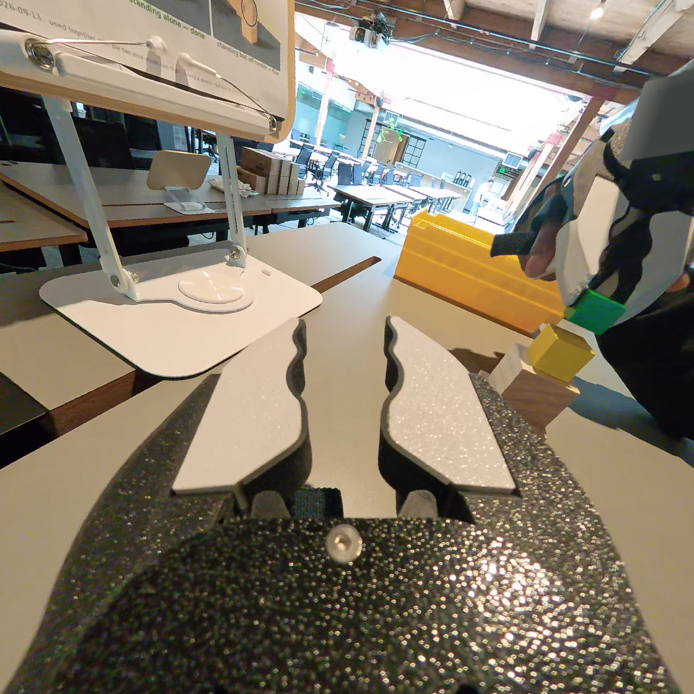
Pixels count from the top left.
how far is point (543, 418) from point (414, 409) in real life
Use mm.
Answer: About 175 mm.
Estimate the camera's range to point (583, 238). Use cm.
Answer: About 18.4 cm.
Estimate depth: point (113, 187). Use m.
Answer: About 1.581 m.
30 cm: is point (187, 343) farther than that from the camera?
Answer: No.
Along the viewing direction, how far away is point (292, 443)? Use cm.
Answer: About 7.2 cm.
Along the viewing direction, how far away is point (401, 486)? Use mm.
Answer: About 74 mm.
